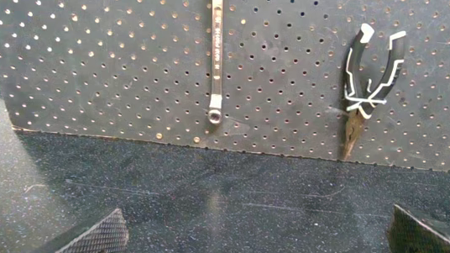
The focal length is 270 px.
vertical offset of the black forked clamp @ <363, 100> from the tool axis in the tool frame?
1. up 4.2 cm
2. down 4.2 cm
2
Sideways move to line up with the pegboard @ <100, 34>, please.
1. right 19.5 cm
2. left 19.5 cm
2
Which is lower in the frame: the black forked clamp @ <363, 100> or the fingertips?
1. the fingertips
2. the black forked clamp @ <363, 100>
1
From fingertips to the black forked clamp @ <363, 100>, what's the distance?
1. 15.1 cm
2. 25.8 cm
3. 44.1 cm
2
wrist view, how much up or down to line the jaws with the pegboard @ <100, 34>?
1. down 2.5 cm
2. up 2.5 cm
2
